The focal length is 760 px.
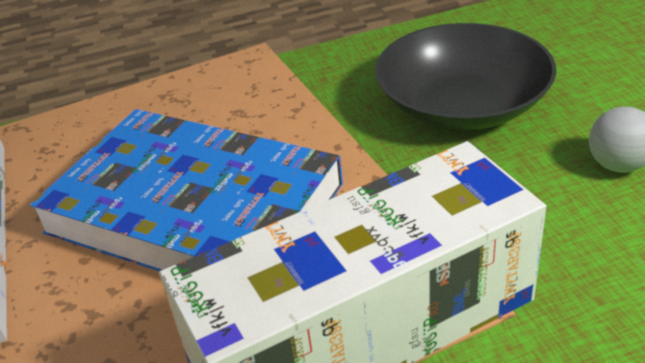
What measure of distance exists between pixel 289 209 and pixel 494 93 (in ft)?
0.699

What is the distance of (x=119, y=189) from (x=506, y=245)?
10.16 inches

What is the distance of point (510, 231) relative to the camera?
38.8cm

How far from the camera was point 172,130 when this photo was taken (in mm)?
555

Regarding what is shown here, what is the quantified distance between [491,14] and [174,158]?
13.35 inches

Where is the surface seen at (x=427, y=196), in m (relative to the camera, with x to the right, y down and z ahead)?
(0.056, 0.008, 0.403)

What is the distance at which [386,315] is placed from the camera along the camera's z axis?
376 millimetres

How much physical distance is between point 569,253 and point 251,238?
0.663ft

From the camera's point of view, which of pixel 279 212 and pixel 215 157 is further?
pixel 215 157

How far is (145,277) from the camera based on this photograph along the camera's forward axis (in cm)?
47.9

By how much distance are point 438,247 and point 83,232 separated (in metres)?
0.245

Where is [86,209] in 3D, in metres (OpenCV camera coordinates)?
(-0.153, 0.018, 0.495)

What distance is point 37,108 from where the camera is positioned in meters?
1.916

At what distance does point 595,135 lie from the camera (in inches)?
19.83

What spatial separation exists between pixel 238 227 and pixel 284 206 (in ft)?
0.107

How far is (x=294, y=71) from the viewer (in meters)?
0.655

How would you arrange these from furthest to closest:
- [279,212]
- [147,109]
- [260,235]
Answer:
1. [147,109]
2. [279,212]
3. [260,235]

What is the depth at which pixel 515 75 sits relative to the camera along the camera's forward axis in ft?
1.969

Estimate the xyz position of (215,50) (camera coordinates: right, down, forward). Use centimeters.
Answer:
(-28.8, -35.2, 206.0)

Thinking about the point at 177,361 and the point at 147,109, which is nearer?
the point at 177,361

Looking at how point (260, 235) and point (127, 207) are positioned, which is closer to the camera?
point (260, 235)

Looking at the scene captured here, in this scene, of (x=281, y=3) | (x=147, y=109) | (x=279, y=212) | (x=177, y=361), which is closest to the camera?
(x=177, y=361)

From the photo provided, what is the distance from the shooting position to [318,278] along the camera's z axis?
36.5cm
